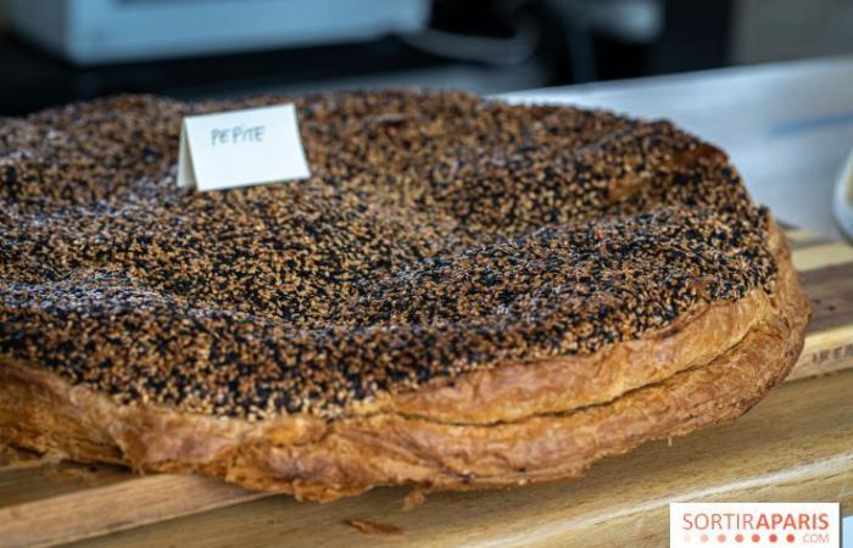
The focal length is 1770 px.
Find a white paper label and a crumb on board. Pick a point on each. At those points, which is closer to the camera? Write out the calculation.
White paper label: pixel (241, 149), depth ~ 83.9 cm
Crumb on board: pixel (374, 527), depth ~ 68.7 cm
Comparison: 68.7 < 83.9
Closer: crumb on board
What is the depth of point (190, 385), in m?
0.67
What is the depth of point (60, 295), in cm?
70.2
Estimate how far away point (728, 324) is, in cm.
71.9
